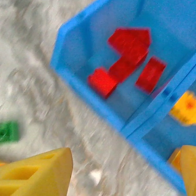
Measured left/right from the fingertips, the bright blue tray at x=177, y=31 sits 10.4 centimeters to the right.
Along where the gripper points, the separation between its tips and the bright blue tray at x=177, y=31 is 28.6 centimeters.
